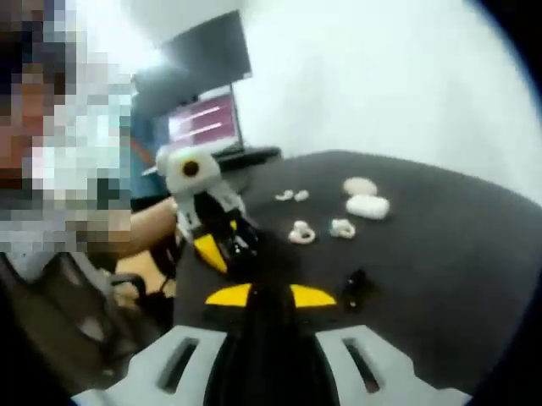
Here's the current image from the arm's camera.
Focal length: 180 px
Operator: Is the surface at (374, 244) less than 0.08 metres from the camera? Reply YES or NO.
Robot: NO
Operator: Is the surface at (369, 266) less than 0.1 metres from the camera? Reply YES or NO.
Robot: NO
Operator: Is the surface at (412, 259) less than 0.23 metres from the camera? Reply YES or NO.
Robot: YES
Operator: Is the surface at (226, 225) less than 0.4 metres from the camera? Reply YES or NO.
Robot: YES
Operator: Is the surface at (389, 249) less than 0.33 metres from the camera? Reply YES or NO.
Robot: YES
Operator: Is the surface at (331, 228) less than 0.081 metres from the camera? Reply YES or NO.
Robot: NO
